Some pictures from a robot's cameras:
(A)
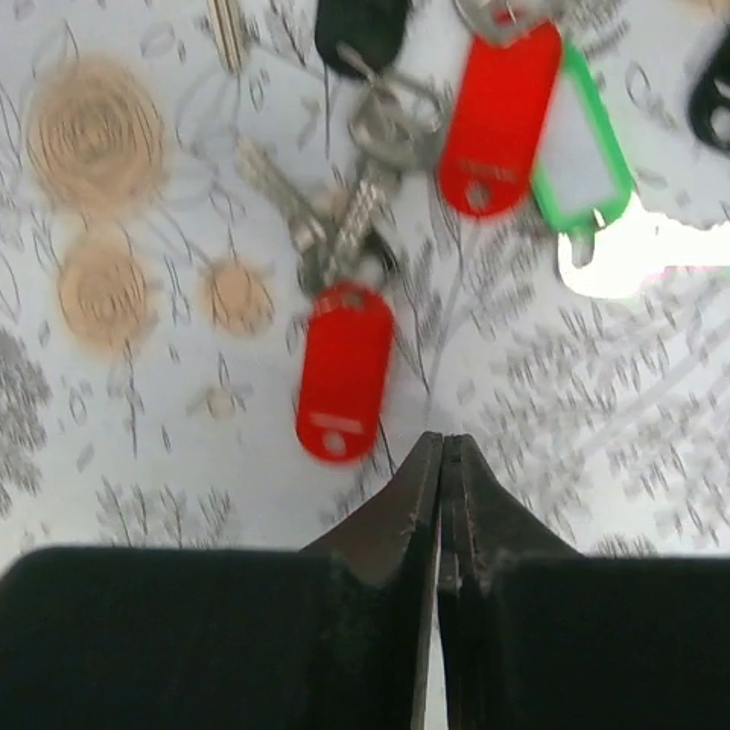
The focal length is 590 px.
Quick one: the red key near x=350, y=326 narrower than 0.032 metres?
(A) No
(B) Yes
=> B
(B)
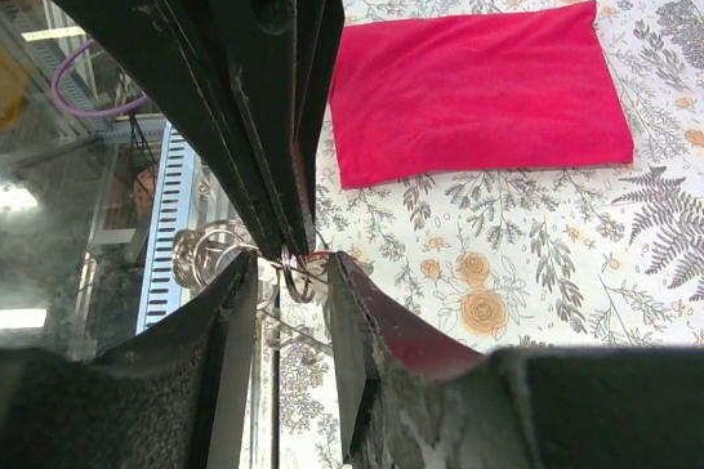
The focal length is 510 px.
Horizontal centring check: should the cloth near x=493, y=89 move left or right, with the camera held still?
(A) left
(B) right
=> A
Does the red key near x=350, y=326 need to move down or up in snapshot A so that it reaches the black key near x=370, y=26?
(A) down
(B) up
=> B
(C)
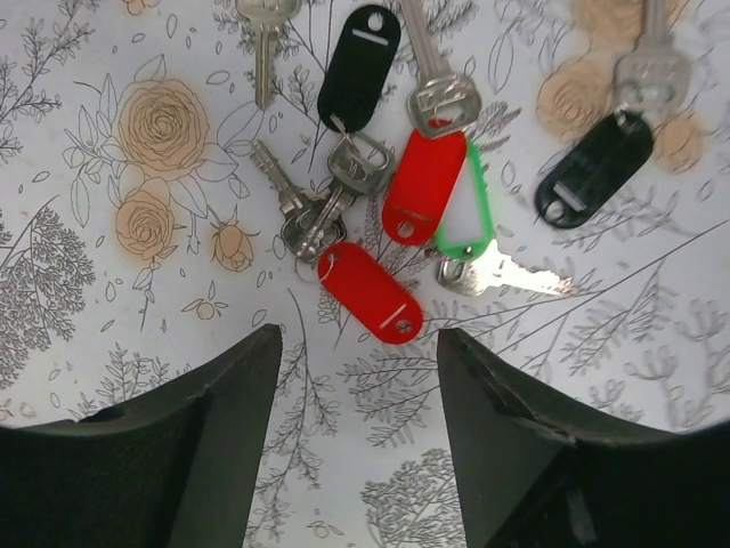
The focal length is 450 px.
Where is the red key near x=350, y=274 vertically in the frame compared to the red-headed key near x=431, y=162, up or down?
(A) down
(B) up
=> A
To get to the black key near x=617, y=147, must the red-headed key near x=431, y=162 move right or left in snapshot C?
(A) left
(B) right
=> B
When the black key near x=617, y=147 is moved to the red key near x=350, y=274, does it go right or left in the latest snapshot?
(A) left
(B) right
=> A
